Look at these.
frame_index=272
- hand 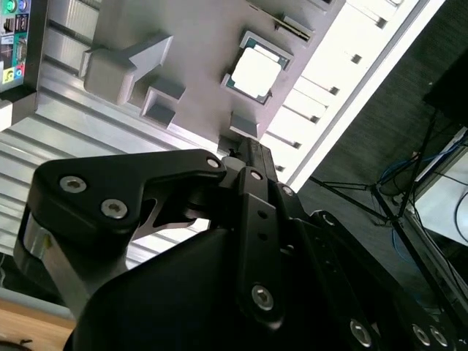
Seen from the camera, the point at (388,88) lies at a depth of 1.154 meters.
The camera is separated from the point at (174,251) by 0.073 meters.
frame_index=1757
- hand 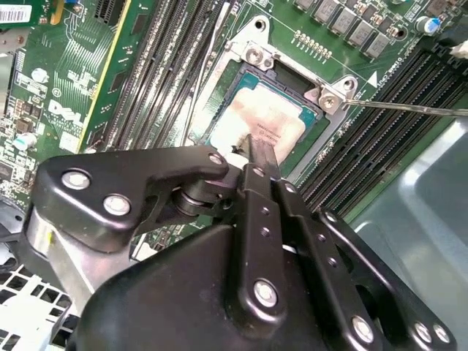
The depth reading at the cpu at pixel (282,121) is 0.157 meters.
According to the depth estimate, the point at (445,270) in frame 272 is 1.007 meters from the camera.
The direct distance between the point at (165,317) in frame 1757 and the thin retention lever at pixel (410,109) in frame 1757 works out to 0.112 meters.
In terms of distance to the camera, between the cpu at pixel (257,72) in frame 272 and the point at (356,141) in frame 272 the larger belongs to the point at (356,141) in frame 272.
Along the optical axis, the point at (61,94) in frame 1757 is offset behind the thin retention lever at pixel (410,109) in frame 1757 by 0.055 meters.
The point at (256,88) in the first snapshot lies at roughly 0.316 meters from the camera.
